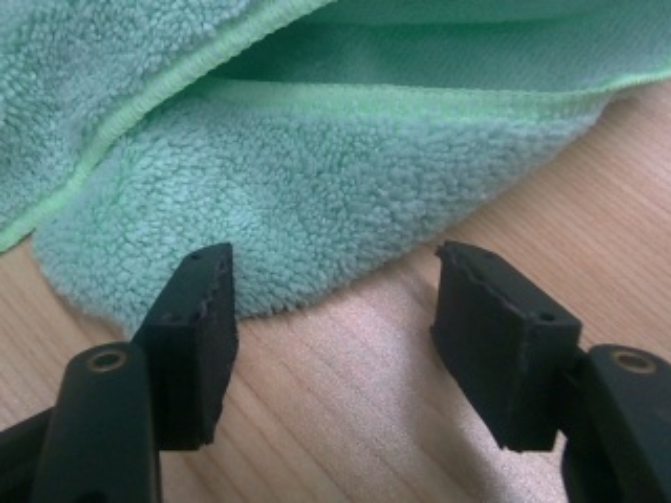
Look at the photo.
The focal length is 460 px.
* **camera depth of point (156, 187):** 93 mm
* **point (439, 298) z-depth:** 92 mm
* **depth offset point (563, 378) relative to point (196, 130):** -27 mm
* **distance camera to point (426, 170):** 85 mm
